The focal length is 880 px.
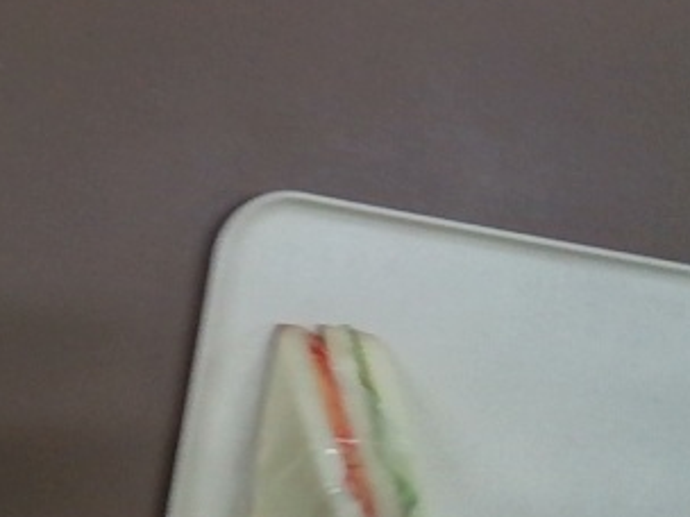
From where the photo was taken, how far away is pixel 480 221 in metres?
0.433

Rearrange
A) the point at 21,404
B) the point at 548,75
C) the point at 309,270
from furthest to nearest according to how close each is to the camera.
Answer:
the point at 548,75 → the point at 309,270 → the point at 21,404

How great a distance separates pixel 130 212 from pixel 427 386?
0.161m

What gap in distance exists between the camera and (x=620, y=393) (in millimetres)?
452

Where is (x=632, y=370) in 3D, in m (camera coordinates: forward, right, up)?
(0.454, 0.136, -0.053)

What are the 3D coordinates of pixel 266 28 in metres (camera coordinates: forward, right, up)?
(0.405, -0.037, 0.108)

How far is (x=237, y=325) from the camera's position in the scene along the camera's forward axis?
1.321 ft

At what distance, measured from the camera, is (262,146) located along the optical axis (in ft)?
1.331

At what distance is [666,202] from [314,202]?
0.177 m

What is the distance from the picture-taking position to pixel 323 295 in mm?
413

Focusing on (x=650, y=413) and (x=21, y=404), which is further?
(x=650, y=413)

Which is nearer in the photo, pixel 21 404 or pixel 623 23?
pixel 21 404

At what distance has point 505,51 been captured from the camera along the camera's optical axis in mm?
436

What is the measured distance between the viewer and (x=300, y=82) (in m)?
0.410

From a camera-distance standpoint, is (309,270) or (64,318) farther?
(309,270)

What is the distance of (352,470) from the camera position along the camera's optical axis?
1.367 feet

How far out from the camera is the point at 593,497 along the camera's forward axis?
0.449 meters

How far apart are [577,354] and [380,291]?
10.2 cm

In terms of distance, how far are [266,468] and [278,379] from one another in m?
0.040

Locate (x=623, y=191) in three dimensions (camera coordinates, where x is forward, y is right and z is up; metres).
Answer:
(0.453, 0.134, 0.034)

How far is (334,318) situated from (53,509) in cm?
15.3

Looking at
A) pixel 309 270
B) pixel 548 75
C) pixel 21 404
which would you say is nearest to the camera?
pixel 21 404

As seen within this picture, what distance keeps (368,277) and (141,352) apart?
0.110 m
